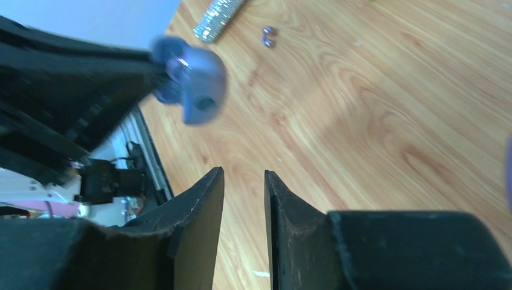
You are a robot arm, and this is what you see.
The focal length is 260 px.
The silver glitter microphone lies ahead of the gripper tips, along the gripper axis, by 363 mm.
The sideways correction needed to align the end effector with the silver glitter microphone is 66 mm to the left.
